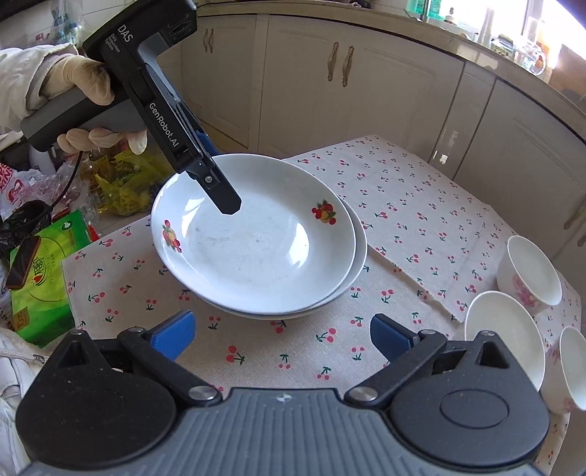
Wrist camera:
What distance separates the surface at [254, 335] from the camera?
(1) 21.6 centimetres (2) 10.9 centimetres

1

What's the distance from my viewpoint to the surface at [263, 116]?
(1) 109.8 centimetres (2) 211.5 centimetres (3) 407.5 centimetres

1

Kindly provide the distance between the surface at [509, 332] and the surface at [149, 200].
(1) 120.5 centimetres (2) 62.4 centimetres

1

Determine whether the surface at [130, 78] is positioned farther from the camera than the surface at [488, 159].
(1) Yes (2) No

2

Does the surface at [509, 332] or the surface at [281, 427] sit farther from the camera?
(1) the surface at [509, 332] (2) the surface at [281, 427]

1

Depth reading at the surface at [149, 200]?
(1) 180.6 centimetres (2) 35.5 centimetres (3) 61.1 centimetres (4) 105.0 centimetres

4

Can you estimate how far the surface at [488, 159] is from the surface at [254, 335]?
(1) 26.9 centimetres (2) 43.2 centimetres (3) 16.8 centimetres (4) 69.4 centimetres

4

